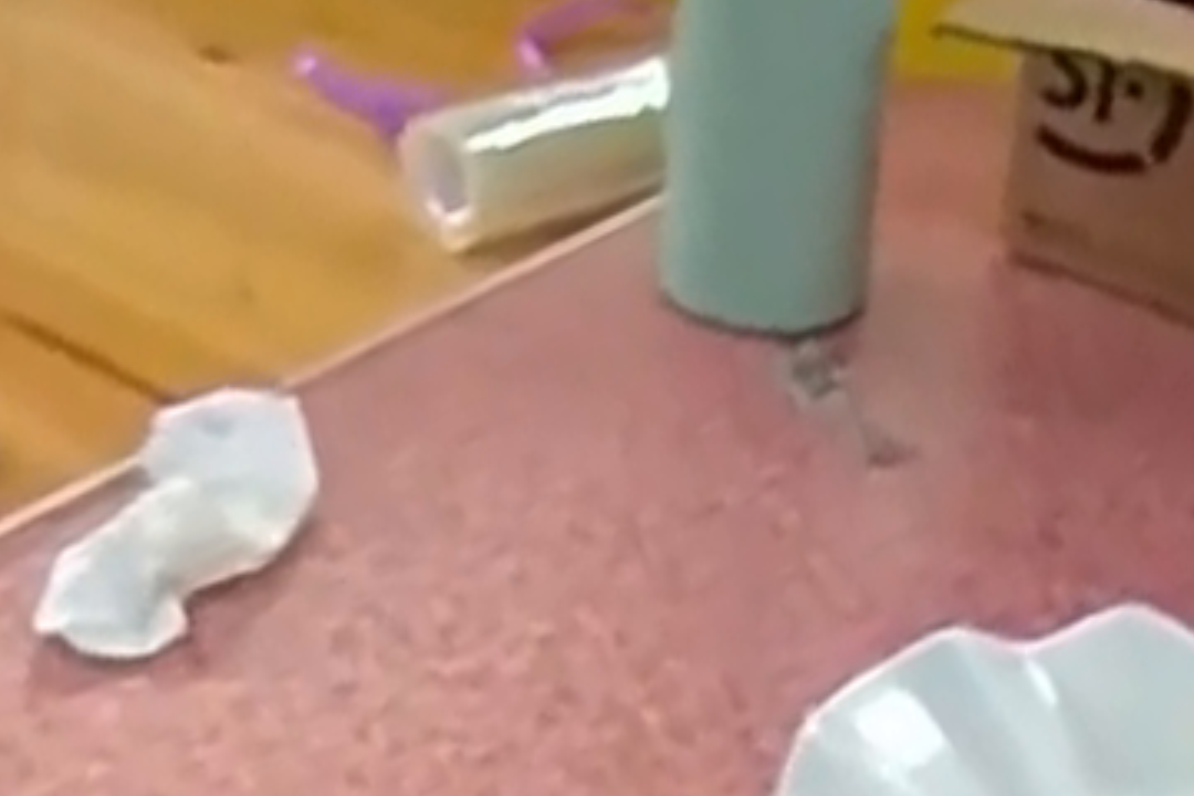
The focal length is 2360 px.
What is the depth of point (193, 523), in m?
0.575
